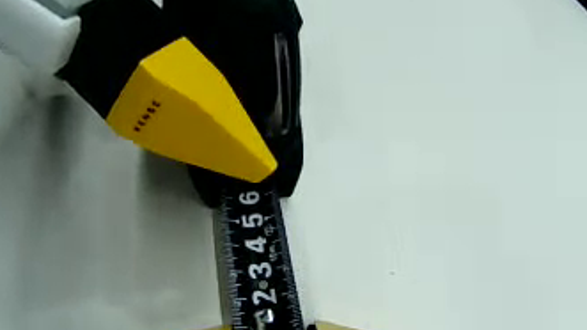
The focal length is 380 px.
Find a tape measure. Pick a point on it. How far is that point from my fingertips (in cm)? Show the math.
Where the fingertips would meet: pixel (272, 321), depth ≈ 12.5 cm
Tape measure: pixel (252, 247), depth ≈ 12.3 cm
Ahead = object depth - fingertip depth = 12.3 - 12.5 = -0.2 cm
Right of the fingertips ≈ -0.7 cm
Down from the fingertips ≈ -2.9 cm
Total distance = √(ahead² + right² + down²) = √((-0.2)² + (-0.7)² + (-2.9)²) = 3.0 cm
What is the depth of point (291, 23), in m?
0.113
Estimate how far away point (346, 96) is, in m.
0.190
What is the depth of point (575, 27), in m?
0.243
